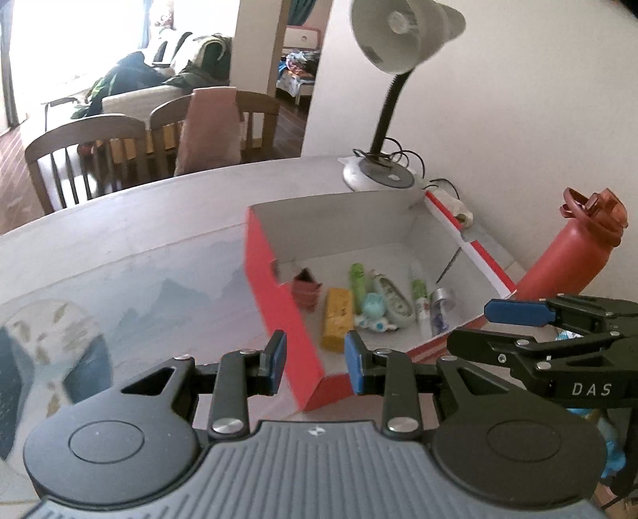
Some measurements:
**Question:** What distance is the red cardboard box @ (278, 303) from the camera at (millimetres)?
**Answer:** Approximately 277mm.

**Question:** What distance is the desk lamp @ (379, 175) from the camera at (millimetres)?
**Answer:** Approximately 585mm.

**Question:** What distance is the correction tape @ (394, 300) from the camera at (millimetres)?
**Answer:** Approximately 381mm.

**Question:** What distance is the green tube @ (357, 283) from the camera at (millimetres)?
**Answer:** Approximately 392mm.

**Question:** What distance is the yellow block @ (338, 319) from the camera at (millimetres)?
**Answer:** Approximately 331mm.

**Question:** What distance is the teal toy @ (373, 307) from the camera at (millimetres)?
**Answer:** Approximately 345mm.

